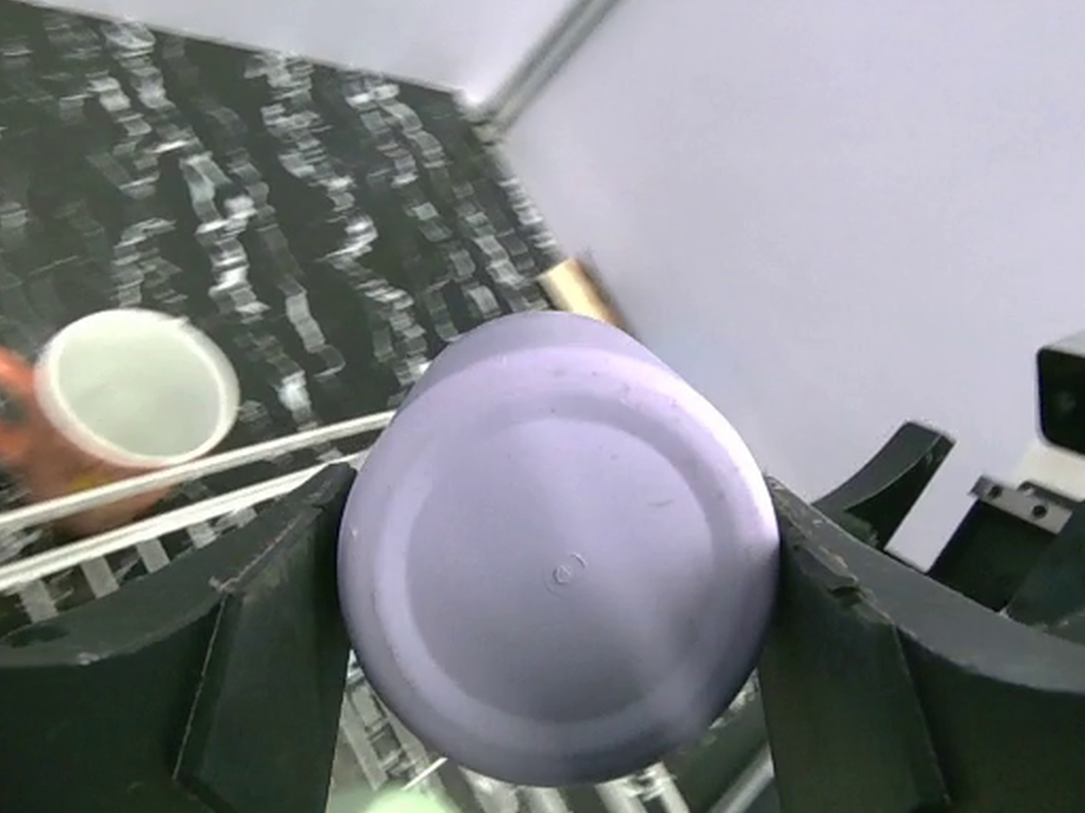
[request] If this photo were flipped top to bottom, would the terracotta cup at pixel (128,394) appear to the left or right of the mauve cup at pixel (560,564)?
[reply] left
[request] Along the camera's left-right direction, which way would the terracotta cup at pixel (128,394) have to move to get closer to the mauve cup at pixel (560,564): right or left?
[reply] right
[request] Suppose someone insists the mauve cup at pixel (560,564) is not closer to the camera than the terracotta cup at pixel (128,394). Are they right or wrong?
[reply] wrong
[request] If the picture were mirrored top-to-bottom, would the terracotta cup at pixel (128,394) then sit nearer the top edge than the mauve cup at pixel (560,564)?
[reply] no
